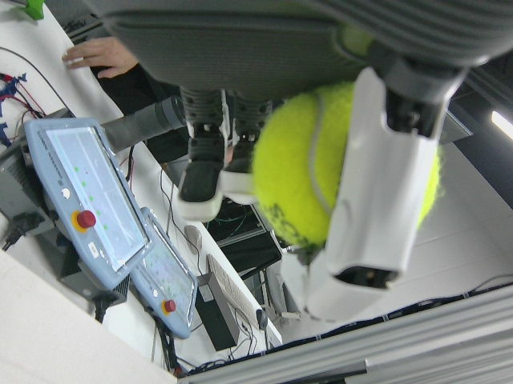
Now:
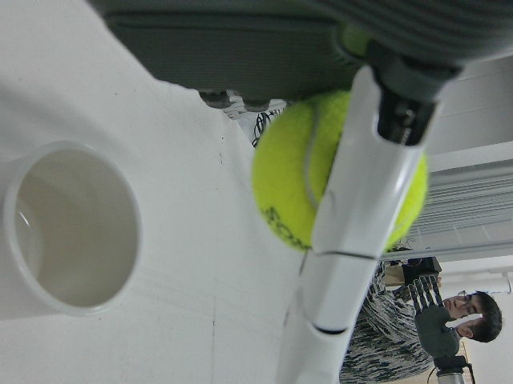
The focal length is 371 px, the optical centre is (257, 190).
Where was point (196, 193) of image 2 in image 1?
out of view
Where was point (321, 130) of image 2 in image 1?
moved
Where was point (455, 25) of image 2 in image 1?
on the gripper
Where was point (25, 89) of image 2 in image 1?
out of view
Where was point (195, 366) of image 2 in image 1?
out of view
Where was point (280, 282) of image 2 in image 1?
out of view
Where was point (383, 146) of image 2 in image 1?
moved
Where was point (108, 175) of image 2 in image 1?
out of view
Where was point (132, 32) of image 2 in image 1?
on the gripper
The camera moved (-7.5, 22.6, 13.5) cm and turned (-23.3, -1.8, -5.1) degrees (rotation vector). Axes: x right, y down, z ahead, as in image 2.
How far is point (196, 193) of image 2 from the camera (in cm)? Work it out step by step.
Match in image 1: out of view, so can't triangulate
Depth by eye ≈ 53.7 cm
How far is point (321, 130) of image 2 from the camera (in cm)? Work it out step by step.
Match in image 1: it moved, so can't triangulate
Depth by eye ≈ 10.2 cm
